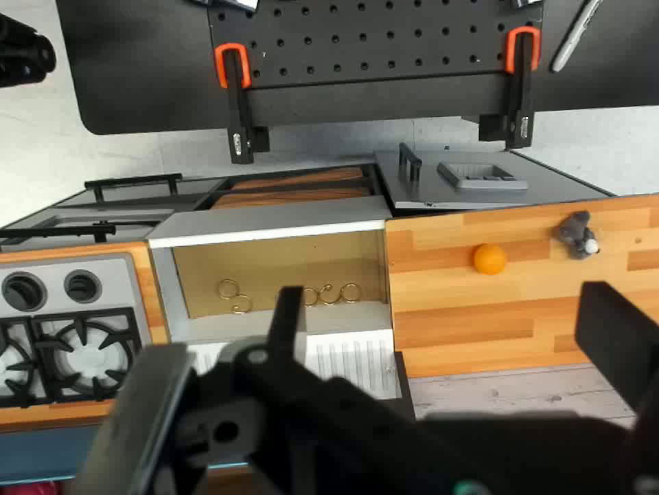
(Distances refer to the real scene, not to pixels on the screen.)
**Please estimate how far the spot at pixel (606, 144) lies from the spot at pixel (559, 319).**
64.2 cm.

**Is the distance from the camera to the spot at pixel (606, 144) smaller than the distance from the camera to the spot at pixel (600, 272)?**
Nope.

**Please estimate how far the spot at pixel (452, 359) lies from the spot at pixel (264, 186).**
52.5 cm.

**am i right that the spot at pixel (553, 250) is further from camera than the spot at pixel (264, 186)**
Nope.

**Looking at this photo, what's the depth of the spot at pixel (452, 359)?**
71.1 cm.

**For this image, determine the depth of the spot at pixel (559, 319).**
68.0 cm.

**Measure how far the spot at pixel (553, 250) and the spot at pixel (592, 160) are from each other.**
61.7 cm.

